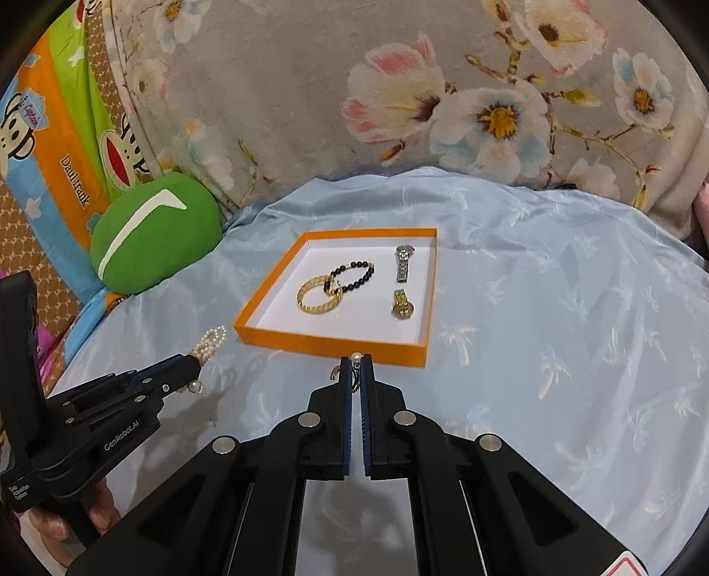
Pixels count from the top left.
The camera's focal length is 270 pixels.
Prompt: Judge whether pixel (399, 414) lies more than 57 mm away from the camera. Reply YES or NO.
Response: YES.

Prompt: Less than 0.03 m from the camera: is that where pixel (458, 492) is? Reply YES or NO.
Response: NO.

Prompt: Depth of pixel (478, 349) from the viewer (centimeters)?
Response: 23.7 cm.

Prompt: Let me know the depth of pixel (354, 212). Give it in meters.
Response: 0.450 m.

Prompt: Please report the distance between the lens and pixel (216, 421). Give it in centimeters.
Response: 22.2 cm.

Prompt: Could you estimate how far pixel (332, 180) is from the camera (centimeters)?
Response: 50.7 cm.

